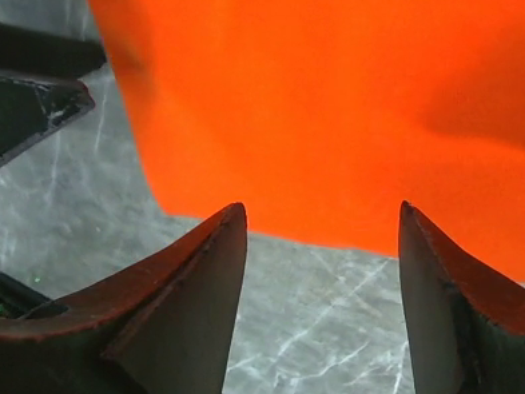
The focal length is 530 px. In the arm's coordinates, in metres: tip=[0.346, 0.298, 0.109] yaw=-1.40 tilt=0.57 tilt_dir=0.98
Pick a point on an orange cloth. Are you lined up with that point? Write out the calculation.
Orange cloth: at (360, 23)
Going straight down, the gripper lands at: (394, 131)
Offset right in the picture ≈ -0.016 m
Offset up in the picture ≈ 0.039 m
Picture right, in the arm's axes = (cos(yaw), sin(yaw)) = (cos(-1.40), sin(-1.40)) = (0.170, -0.985)
Picture up, in the arm's axes = (-sin(yaw), cos(yaw)) = (0.985, 0.170)
Move = offset right × picture right + offset up × picture up = -0.016 × (0.170, -0.985) + 0.039 × (0.985, 0.170) = (0.036, 0.022) m
New position = tip + move = (0.346, 0.298) + (0.036, 0.022) = (0.382, 0.320) m
Distance to move = √(0.036² + 0.022²) = 0.042 m
Lined up (within 0.02 m)? 0.042 ≥ 0.02, so no
